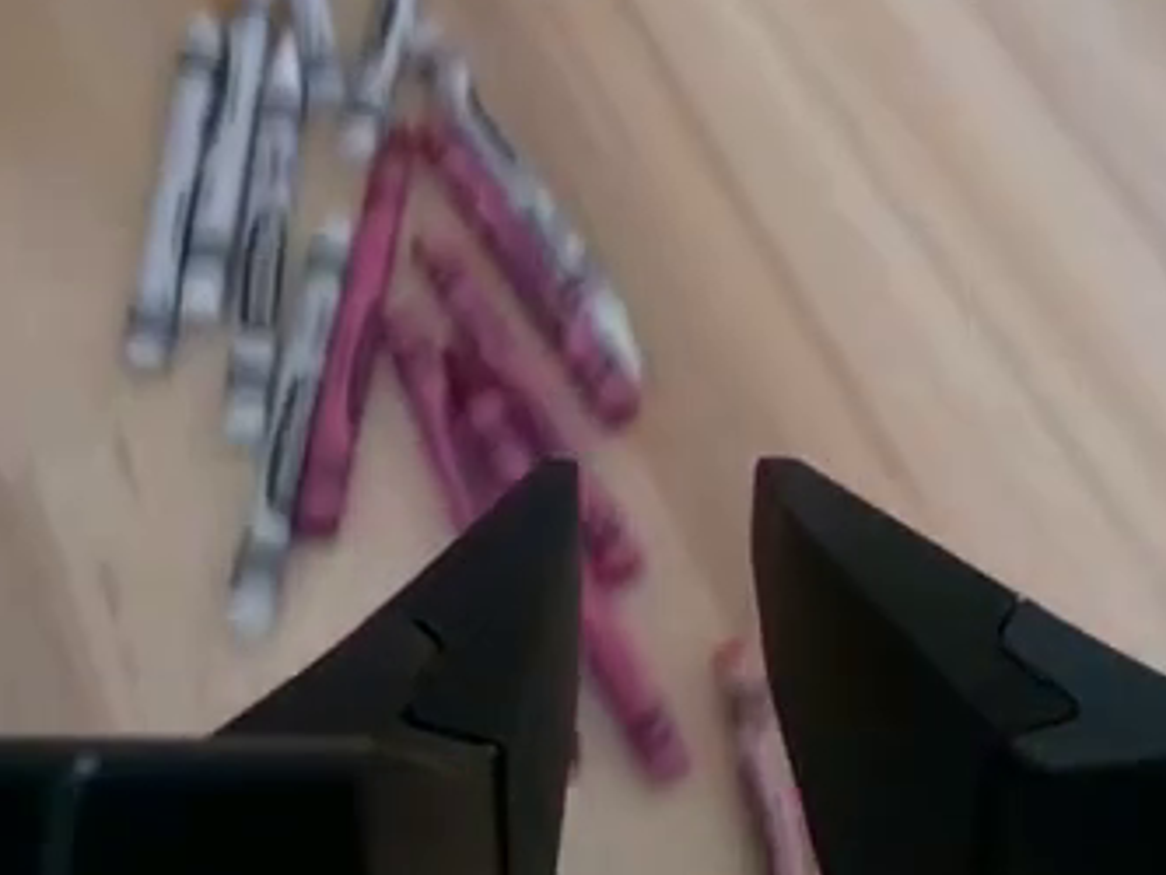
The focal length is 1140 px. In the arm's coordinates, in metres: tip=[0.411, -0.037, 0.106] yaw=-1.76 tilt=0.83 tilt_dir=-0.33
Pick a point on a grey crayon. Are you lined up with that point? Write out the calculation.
Grey crayon: pixel (215, 215)
Spot straight below the gripper: (529, 678)
Error right in the picture ≈ -0.066 m
Error up in the picture ≈ 0.085 m
Picture right, in the arm's axes = (cos(yaw), sin(yaw)) = (cos(-1.76), sin(-1.76)) = (-0.188, -0.982)
Picture up, in the arm's axes = (-sin(yaw), cos(yaw)) = (0.982, -0.188)
Move = error right * picture right + error up * picture up = -0.066 * (-0.188, -0.982) + 0.085 * (0.982, -0.188) = (0.096, 0.049) m
Goal = tip + move = (0.411, -0.037) + (0.096, 0.049) = (0.507, 0.012) m
Distance to move = sqrt(0.096^2 + 0.049^2) = 0.108 m
Lined up (within 0.02 m)? 0.108 >= 0.02, so no
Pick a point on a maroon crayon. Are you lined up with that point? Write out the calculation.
Maroon crayon: pixel (355, 334)
Spot straight below the gripper: (529, 678)
Error right in the picture ≈ -0.036 m
Error up in the picture ≈ 0.062 m
Picture right, in the arm's axes = (cos(yaw), sin(yaw)) = (cos(-1.76), sin(-1.76)) = (-0.188, -0.982)
Picture up, in the arm's axes = (-sin(yaw), cos(yaw)) = (0.982, -0.188)
Move = error right * picture right + error up * picture up = -0.036 * (-0.188, -0.982) + 0.062 * (0.982, -0.188) = (0.068, 0.024) m
Goal = tip + move = (0.411, -0.037) + (0.068, 0.024) = (0.479, -0.013) m
Distance to move = sqrt(0.068^2 + 0.024^2) = 0.072 m
Lined up (within 0.02 m)? 0.072 >= 0.02, so no
